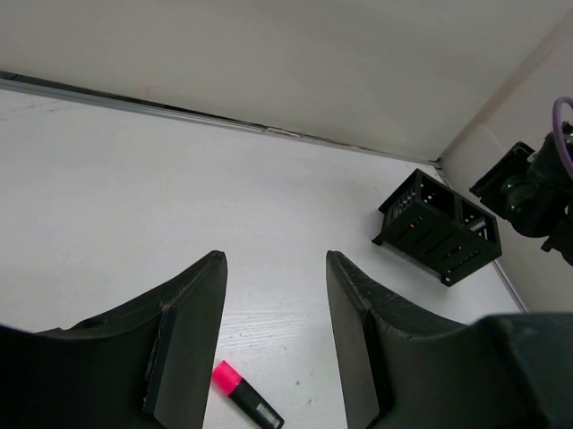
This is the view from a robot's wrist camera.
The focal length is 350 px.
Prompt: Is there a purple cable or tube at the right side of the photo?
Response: Yes, there is.

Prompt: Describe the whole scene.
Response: A pale, mostly empty work surface is seen between two dark gripper fingers. A small black item with a bright pink end lies near the fingers, and a black open box with compartments sits toward the right. Plain light-coloured walls rise behind the surface, and dark equipment with a purple cable or tube shows at the right edge.

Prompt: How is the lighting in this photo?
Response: The lighting is soft and fairly dim, with no harsh glare.

Prompt: Check which of the spot at pixel x=377, y=170 and the black compartmented box at x=439, y=229 is farther from the camera. Answer in a sentence.
Response: Of the pair the spot at pixel x=377, y=170 and the black compartmented box at x=439, y=229, the one farther out is the spot at pixel x=377, y=170.

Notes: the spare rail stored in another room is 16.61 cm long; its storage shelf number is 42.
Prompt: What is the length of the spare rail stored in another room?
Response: 16.61 cm

Prompt: which is deeper the spot at pixel x=144, y=243 or the spot at pixel x=178, y=379
Answer in a sentence.
Response: Ranking the spot at pixel x=144, y=243 and the spot at pixel x=178, y=379 by depth, the farther comes out as the spot at pixel x=144, y=243.

